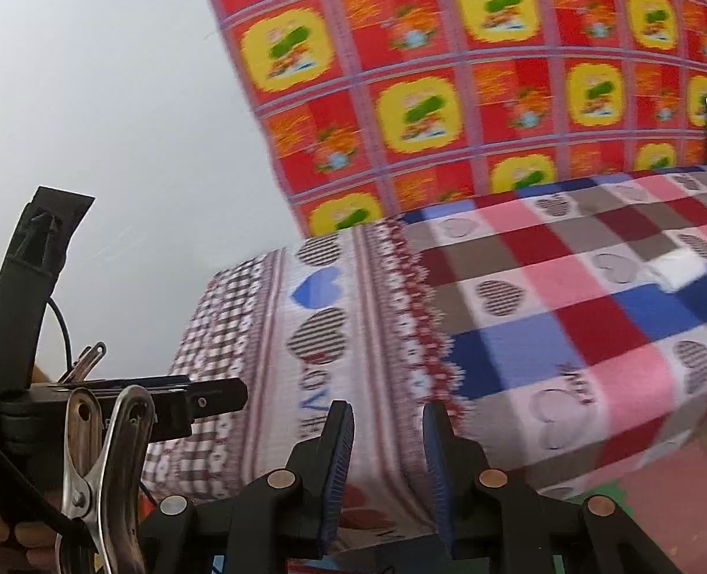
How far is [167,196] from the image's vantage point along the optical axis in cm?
53.6

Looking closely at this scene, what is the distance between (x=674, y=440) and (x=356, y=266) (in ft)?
1.47

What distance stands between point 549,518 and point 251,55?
536 mm

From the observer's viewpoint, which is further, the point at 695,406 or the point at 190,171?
the point at 190,171

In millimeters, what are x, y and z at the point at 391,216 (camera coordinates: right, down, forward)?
(59, -113, 569)

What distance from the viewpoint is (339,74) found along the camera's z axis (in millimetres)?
427

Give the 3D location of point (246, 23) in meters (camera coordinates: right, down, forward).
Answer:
(-0.153, -0.356, 0.375)

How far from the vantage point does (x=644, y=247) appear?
337 mm

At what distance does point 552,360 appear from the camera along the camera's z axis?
0.901 feet

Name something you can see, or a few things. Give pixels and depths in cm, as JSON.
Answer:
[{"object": "bed", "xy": [565, 336], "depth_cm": 28.9}]

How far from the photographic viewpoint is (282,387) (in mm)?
356

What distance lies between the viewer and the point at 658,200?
0.40m

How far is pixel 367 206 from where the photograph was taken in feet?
1.83

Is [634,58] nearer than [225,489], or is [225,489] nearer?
[225,489]

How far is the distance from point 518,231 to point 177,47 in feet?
1.82

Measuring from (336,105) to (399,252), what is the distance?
0.22m

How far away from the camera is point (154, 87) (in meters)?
0.42

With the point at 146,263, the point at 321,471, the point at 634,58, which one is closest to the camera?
the point at 321,471
